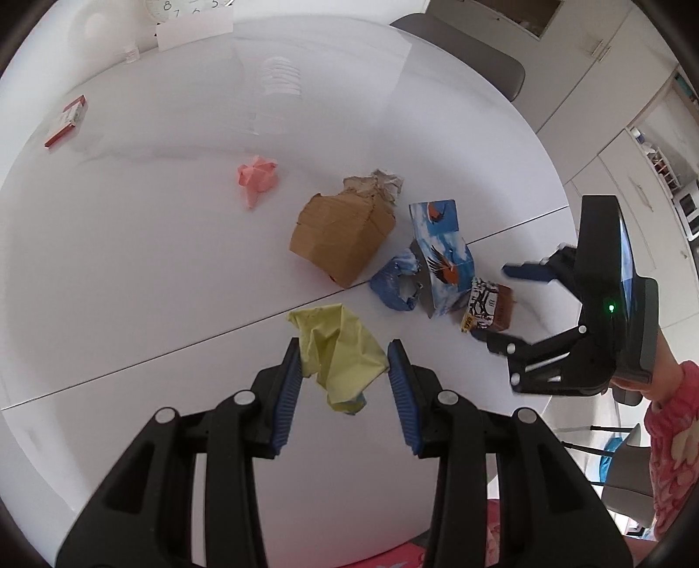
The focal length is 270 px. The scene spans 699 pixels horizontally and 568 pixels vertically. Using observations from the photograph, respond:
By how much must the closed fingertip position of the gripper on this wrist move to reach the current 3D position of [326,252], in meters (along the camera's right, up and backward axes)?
(-0.012, 0.058, -0.066)

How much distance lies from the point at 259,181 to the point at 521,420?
0.828 feet

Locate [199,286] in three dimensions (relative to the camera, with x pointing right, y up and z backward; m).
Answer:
(-0.122, -0.002, -0.205)

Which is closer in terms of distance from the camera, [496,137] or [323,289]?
[323,289]

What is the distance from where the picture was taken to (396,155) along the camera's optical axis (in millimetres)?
297

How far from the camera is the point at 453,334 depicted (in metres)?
0.23

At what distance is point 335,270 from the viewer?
0.637 ft

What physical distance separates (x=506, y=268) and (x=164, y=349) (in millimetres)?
323

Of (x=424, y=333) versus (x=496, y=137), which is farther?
(x=496, y=137)

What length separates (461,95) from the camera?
412mm

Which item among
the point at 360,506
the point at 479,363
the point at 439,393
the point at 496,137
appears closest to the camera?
the point at 439,393

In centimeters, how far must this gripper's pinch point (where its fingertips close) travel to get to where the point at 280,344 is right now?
8.9

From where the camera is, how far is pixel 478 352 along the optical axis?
232mm

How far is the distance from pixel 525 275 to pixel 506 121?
0.43m

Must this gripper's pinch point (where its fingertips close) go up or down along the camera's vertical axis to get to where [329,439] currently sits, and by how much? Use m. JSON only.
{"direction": "down", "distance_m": 0.086}

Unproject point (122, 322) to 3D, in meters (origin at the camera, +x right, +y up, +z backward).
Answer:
(-0.198, -0.034, -0.180)

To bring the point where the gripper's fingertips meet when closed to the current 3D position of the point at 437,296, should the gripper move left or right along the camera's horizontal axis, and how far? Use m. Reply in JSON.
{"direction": "right", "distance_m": 0.079}

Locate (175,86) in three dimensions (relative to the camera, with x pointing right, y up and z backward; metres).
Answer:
(-0.281, 0.331, -0.291)

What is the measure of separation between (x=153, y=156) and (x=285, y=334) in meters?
0.27

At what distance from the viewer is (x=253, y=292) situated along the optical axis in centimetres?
21.3

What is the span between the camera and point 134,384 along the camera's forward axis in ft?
0.54

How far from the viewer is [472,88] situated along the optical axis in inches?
17.41

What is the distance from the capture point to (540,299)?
0.891 ft

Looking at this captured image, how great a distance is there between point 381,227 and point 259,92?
0.30 meters

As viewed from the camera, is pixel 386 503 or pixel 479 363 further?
pixel 479 363

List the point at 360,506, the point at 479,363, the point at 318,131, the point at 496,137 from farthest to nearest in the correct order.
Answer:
1. the point at 496,137
2. the point at 318,131
3. the point at 479,363
4. the point at 360,506

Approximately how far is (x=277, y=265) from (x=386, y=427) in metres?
0.16
